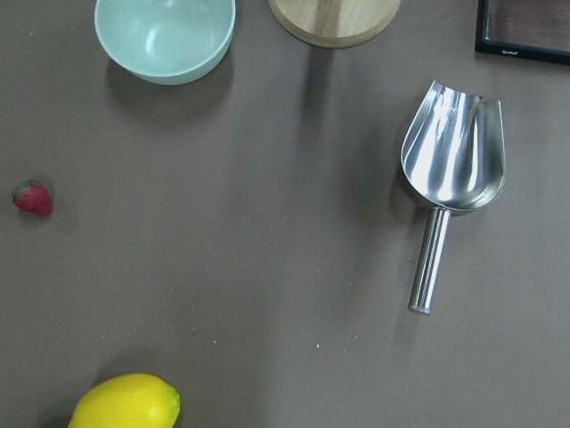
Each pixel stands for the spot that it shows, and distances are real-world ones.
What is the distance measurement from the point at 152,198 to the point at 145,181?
0.064 feet

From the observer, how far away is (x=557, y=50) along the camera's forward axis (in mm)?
424

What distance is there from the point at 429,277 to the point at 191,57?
0.323m

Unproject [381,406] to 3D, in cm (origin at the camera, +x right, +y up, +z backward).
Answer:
(8.8, -17.8, -37.8)

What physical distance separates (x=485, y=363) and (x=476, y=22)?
0.355 metres

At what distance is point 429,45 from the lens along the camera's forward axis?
444 millimetres

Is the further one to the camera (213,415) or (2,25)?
(2,25)

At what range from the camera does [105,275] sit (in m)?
0.401

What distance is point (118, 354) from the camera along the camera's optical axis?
0.388m

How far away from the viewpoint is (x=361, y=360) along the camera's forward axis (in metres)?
0.385

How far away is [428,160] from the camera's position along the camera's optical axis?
0.393 m

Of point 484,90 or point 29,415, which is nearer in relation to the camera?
point 29,415

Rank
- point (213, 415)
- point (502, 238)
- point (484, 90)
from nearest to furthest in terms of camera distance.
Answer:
point (213, 415), point (502, 238), point (484, 90)

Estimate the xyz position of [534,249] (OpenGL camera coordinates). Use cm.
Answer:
(24.4, -3.6, -40.3)

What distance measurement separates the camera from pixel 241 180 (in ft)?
1.371

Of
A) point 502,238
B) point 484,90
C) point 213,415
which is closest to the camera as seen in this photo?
point 213,415

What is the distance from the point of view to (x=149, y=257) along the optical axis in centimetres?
40.4

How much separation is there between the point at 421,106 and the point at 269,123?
15.2 centimetres

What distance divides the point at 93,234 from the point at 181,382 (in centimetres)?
16.7

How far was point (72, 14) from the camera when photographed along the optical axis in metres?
0.453

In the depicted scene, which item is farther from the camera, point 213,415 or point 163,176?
point 163,176

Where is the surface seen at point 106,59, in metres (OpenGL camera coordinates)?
(-0.193, 0.165, -0.443)

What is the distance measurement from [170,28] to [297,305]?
319 millimetres
